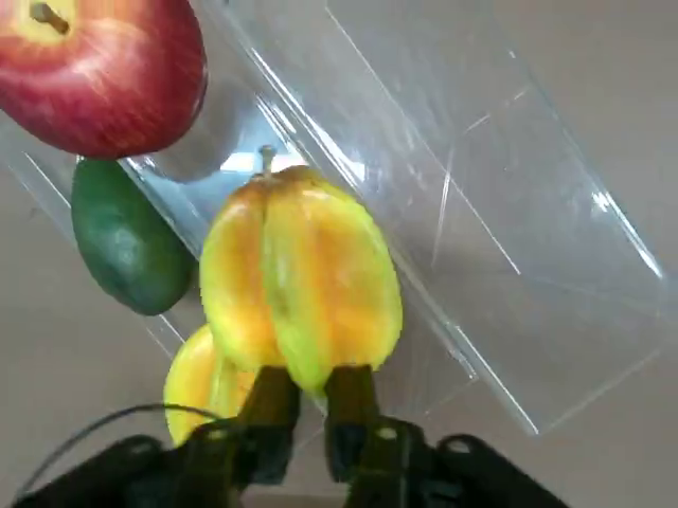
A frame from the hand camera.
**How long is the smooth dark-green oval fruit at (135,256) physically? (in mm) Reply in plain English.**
That's around 87 millimetres.

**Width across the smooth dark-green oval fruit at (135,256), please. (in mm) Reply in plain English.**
Looks like 46 millimetres.

